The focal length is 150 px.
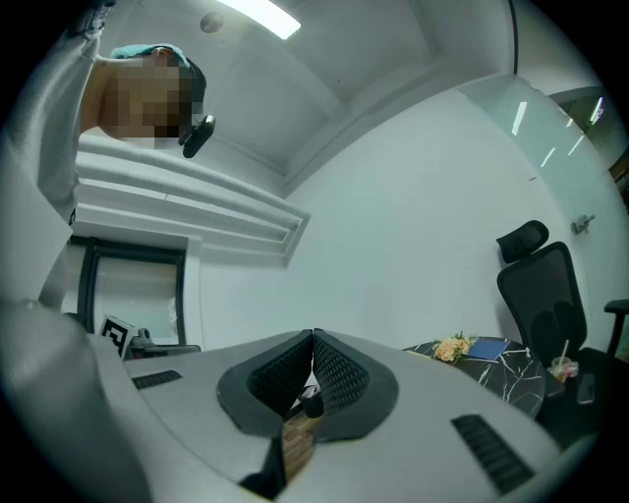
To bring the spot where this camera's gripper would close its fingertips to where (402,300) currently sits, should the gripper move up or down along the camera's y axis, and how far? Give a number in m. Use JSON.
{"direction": "down", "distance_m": 0.255}

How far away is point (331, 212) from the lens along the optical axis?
1.378 m

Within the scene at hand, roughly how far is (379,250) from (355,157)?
933mm

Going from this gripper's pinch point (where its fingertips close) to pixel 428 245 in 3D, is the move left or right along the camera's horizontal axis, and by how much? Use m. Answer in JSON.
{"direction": "right", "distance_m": 0.742}

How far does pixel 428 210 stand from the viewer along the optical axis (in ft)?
2.761

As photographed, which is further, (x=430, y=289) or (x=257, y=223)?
(x=257, y=223)

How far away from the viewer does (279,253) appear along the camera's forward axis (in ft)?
5.714

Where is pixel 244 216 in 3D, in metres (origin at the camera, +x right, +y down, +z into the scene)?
(-0.712, -0.382, 1.382)

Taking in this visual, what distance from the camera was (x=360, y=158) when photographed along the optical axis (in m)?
1.226

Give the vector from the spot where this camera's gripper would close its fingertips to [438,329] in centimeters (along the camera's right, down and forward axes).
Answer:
(78.2, 41.8, 61.0)

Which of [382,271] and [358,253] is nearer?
[382,271]

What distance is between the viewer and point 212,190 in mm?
1045

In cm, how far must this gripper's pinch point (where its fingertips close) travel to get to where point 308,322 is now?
145.1

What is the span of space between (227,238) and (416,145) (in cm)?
185.1

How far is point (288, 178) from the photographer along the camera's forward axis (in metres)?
2.117

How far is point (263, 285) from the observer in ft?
4.760

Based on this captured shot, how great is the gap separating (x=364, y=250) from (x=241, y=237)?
1192 millimetres

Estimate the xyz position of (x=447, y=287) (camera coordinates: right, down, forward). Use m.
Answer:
(0.814, 0.201, 0.727)

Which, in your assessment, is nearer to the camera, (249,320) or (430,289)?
(430,289)

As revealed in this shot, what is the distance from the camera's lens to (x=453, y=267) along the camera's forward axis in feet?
2.354

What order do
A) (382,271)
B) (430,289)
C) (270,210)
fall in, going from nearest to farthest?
(430,289)
(382,271)
(270,210)

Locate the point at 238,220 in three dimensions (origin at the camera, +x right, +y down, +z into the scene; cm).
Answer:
(-75.5, -33.6, 134.5)

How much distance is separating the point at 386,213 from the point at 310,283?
935mm

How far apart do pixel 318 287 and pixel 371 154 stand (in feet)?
4.343

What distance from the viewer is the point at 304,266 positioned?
1529mm

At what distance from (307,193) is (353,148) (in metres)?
0.688

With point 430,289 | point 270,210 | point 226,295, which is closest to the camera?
point 430,289
